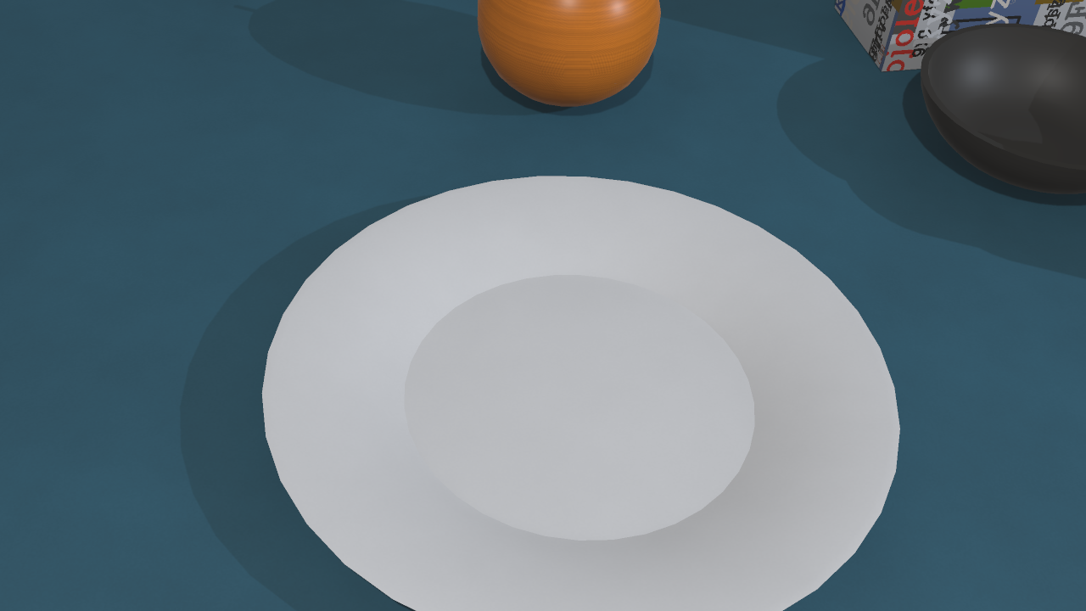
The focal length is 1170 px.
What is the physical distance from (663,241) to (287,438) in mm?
155

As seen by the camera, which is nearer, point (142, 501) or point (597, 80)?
point (142, 501)

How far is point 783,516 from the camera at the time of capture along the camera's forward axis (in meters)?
0.337

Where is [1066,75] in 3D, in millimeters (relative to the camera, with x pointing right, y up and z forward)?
(227, 100, 507)

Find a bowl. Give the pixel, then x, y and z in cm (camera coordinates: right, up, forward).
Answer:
(1012,103), at (20.5, 8.8, 51.0)

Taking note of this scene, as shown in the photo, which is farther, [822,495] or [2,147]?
[2,147]

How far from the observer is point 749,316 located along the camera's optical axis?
0.400 metres

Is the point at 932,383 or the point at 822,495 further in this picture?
the point at 932,383

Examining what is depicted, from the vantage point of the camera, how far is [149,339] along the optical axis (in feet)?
1.279

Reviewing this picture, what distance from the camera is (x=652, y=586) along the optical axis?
0.318 meters

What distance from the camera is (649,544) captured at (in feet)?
1.097

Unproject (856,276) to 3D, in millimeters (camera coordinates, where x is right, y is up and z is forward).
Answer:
(116, 11, 431)

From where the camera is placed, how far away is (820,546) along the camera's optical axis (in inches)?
12.87

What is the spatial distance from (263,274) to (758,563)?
0.201 m

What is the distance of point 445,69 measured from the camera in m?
0.515

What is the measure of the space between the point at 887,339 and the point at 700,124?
0.135 m

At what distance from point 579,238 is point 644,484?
0.107 metres

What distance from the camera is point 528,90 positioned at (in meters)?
0.477
